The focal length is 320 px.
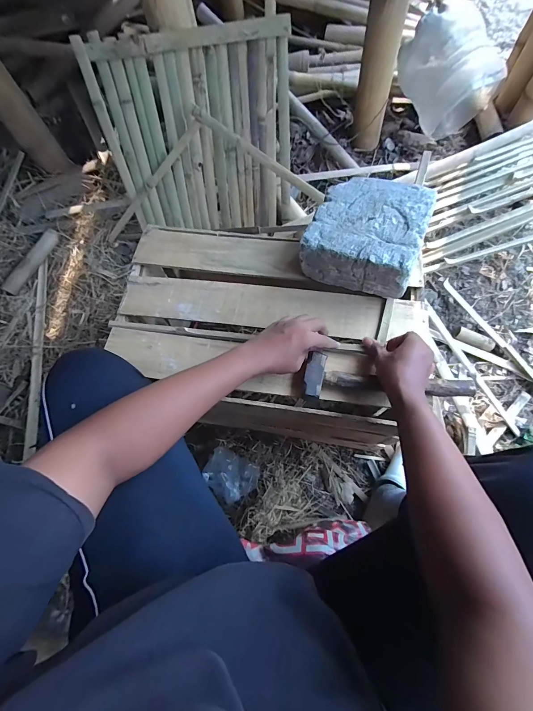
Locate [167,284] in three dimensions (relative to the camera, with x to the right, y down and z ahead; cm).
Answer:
(-19.8, -14.3, 64.5)

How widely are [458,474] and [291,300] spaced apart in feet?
1.287

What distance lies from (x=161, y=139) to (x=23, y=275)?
1.928ft

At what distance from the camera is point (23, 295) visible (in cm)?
97.4

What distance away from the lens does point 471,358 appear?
0.913 m

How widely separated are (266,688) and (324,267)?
545mm

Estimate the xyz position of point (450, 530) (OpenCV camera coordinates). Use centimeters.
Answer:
(17.2, 16.4, 30.1)

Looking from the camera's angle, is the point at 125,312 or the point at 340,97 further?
the point at 340,97

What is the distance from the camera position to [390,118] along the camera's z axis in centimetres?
114.8

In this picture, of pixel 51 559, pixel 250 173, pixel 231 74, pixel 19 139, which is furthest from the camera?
pixel 19 139

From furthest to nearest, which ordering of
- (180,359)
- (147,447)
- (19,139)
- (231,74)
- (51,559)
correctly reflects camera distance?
(19,139)
(231,74)
(180,359)
(147,447)
(51,559)

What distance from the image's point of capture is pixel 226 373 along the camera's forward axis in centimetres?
44.3

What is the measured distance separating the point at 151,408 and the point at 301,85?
4.137 feet

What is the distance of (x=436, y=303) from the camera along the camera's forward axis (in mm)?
964

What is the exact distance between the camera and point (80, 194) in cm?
108.4

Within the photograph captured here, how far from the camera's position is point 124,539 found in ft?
1.327

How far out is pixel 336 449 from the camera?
0.845 m

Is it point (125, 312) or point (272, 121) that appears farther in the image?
point (272, 121)

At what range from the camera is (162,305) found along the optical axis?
631mm

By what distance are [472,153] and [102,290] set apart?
1206 mm

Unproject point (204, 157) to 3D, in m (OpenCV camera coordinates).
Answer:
(-0.170, -0.544, 0.880)

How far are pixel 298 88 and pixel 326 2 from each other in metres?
0.447

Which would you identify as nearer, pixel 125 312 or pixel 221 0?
pixel 125 312
